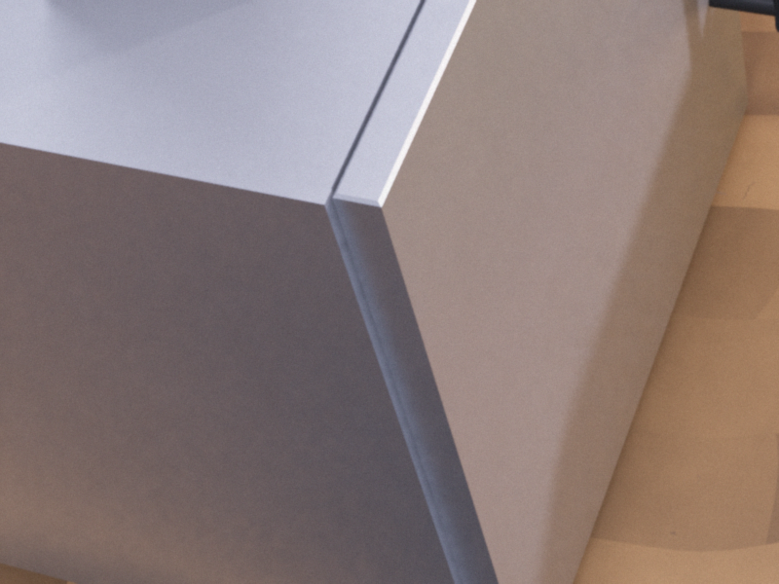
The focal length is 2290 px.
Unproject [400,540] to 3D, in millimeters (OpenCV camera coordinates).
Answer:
(4, 82, 751)

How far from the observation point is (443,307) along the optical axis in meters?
0.66

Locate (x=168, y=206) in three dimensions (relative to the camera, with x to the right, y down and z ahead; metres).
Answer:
(-0.060, -0.023, 0.628)

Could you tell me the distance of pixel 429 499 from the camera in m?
0.72

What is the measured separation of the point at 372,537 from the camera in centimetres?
75.7

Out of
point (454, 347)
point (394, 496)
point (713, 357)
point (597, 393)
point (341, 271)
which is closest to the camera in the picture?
point (341, 271)

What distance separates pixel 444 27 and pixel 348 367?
10.6 centimetres

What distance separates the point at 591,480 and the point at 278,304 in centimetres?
23.1

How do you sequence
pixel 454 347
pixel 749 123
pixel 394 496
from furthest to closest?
pixel 749 123 → pixel 394 496 → pixel 454 347

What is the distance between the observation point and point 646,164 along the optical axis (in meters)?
0.83

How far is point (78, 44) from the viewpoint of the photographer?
0.65m

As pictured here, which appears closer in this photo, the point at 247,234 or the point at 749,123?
the point at 247,234

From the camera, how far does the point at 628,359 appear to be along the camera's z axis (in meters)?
0.86

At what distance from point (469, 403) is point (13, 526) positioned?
24.6 cm

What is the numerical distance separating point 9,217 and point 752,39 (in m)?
0.43

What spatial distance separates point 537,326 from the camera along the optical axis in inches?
29.33

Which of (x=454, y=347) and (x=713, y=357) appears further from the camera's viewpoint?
(x=713, y=357)

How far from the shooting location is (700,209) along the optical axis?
0.92m

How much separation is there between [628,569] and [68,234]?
0.945ft

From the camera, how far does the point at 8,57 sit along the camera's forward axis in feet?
2.14

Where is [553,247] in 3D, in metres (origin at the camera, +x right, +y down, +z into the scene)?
(0.053, -0.014, 0.744)

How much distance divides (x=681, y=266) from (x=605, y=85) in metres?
0.16
